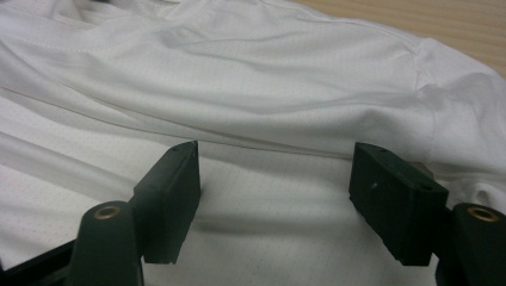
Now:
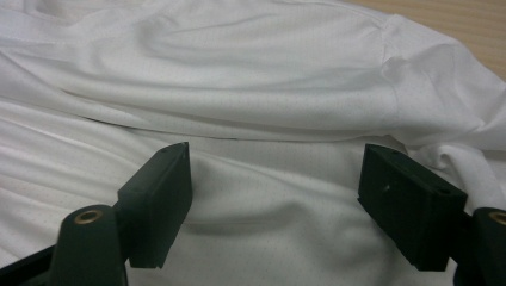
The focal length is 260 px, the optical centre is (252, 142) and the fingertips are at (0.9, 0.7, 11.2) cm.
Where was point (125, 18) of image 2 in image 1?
[147, 26]
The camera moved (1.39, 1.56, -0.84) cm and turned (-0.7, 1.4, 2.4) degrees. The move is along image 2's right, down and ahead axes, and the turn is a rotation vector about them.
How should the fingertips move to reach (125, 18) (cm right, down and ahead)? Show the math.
Same point in image 1: (147, 26)
Lens distortion: small
Without the rotation = (147, 26) rotated by (0.7, -1.4, -2.4) degrees = (134, 26)
Parallax in x = 134 - 125 = 9 px, too small to triangulate
Depth by eye ≈ 18.5 cm
Right of the camera = (x - centre x) · depth / focal length = (125 - 252) · 18.5 / 260 = -9.0 cm
Down from the camera = (y - centre y) · depth / focal length = (18 - 142) · 18.5 / 260 = -8.8 cm
From the fingertips = (right, down, depth) - fingertips = (-9.0, -8.8, 18.5) - (0.9, 0.7, 11.2) = (-9.9, -9.5, 7.3) cm
Between the fingers? no
